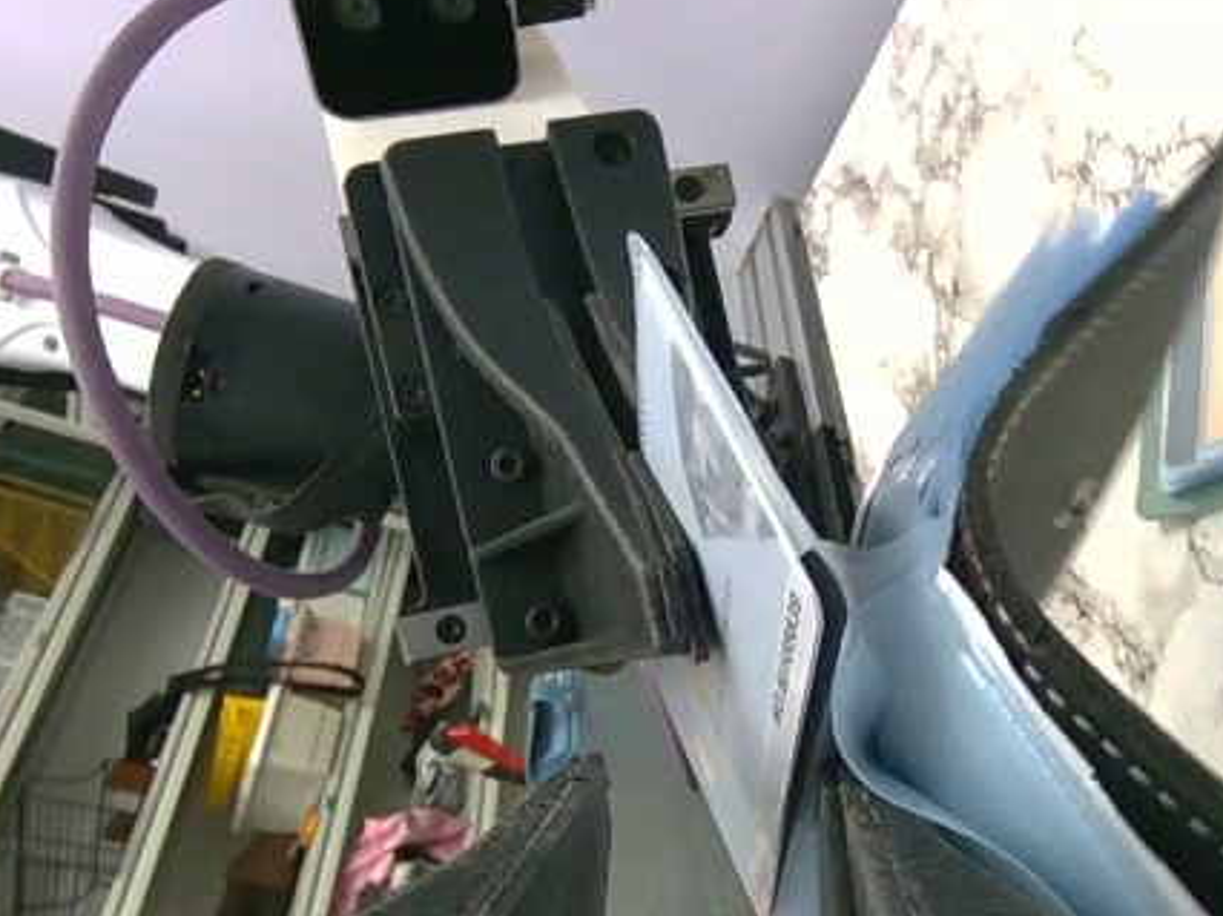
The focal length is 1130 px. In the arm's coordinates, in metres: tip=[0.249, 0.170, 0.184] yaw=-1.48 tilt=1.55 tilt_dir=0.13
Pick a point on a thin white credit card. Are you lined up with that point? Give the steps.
Thin white credit card: pixel (739, 704)
Going straight down, the gripper lands at: (742, 781)
Gap right in the picture ≈ 0.010 m
Gap up in the picture ≈ 0.005 m
Picture right, in the arm's axes = (cos(yaw), sin(yaw)) = (cos(-1.48), sin(-1.48)) = (0.091, -0.996)
Picture up, in the arm's axes = (-sin(yaw), cos(yaw)) = (0.996, 0.091)
Move = gap right × picture right + gap up × picture up = 0.010 × (0.091, -0.996) + 0.005 × (0.996, 0.091) = (0.006, -0.010) m
Target = tip + move = (0.249, 0.170) + (0.006, -0.010) = (0.255, 0.160) m
Distance to move = √(0.006² + (-0.010)²) = 0.012 m
Lined up (within 0.02 m)? 0.012 < 0.02, so yes
